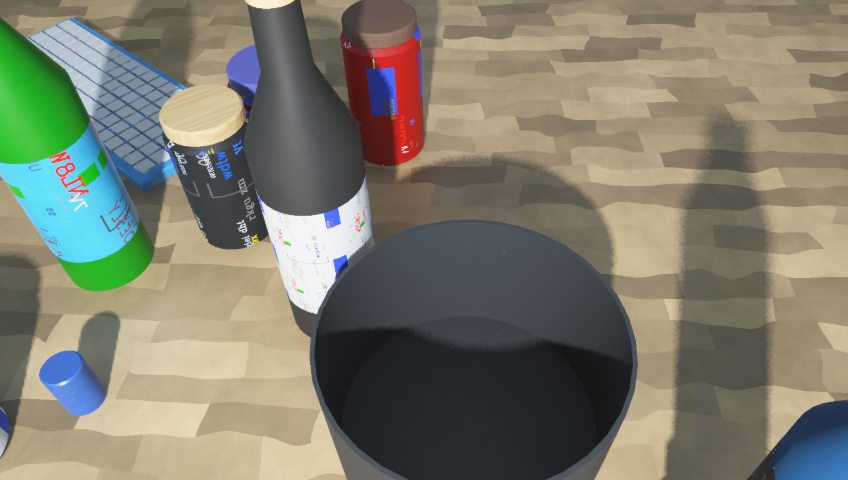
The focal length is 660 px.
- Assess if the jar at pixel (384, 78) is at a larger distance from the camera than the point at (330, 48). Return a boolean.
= false
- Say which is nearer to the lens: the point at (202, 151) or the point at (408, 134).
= point at (202, 151)
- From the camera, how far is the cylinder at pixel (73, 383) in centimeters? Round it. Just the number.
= 48
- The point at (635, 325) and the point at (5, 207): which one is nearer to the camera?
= point at (635, 325)
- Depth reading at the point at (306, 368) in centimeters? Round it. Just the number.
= 53
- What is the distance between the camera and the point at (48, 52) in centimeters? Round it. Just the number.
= 82
